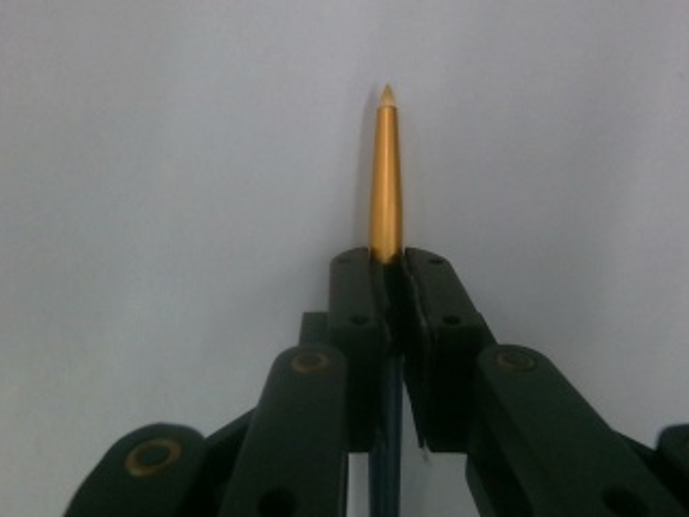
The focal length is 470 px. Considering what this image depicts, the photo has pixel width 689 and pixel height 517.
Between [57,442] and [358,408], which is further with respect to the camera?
[57,442]

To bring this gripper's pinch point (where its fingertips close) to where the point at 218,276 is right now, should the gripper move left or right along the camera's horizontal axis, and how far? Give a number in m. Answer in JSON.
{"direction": "left", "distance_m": 0.038}

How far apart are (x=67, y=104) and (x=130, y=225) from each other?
0.030 m

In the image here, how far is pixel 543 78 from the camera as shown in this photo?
109mm

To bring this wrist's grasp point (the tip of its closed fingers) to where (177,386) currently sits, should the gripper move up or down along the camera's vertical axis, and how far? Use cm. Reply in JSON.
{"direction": "down", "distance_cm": 2.1}

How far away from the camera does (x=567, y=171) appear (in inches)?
4.34

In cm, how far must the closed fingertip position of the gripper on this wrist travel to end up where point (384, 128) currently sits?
3.8

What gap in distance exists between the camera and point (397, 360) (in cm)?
8.8

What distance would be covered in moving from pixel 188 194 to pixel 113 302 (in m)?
0.029

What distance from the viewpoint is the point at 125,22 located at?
102mm

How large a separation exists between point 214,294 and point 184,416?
0.029m

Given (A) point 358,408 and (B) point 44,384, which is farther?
(B) point 44,384

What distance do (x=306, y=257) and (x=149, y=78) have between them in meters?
0.053

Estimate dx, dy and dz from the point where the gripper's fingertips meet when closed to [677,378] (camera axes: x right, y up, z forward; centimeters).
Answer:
(7.2, -2.2, 0.0)

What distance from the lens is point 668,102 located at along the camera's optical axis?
112 mm

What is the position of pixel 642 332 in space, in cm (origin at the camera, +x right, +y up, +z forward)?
(7.2, -1.8, 11.3)

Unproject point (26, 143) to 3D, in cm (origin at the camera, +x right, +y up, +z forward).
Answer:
(-7.0, 2.5, 10.2)

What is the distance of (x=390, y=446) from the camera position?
0.090 metres

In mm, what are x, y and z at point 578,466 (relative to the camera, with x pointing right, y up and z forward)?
(24, -22, 49)

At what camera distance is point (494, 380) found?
2.46 inches

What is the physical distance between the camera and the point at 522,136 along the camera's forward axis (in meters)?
0.109

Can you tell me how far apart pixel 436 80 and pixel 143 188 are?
0.232 ft

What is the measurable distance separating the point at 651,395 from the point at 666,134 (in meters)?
0.063

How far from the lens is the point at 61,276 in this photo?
0.103m

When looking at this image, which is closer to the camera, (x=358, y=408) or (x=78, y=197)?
(x=358, y=408)
